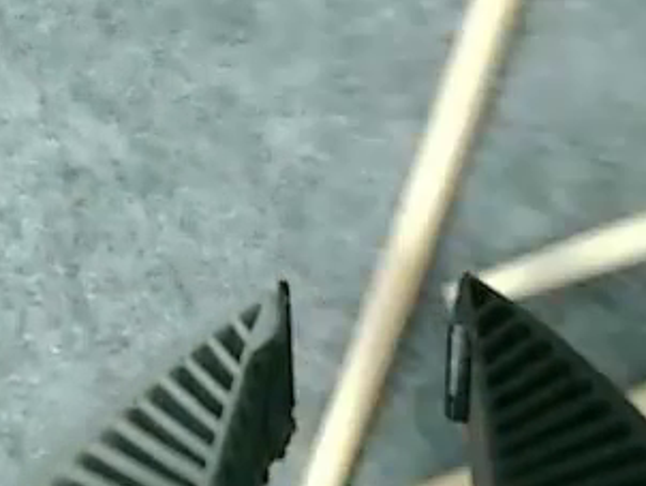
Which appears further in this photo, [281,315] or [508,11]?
[508,11]

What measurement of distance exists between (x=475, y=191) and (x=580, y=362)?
0.045m

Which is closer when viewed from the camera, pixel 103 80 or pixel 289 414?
pixel 289 414

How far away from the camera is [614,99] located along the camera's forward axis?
0.143 m

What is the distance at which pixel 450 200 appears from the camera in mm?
147

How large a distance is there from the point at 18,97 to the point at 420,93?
0.065 metres

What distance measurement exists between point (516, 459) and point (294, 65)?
7.8 centimetres

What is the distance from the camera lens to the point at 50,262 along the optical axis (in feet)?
0.518

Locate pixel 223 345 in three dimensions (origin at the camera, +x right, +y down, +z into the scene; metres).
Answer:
(-0.012, 0.012, 0.115)

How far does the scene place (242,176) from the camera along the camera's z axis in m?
0.153

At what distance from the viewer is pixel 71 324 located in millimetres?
158

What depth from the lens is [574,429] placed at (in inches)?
3.88

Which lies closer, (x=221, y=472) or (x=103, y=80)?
(x=221, y=472)

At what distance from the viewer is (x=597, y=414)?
10.1cm

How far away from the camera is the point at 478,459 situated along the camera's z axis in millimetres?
102

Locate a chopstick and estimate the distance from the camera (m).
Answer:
(437, 159), 0.143 m

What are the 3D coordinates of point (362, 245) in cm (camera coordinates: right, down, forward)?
(0.6, 0.0, 15.0)
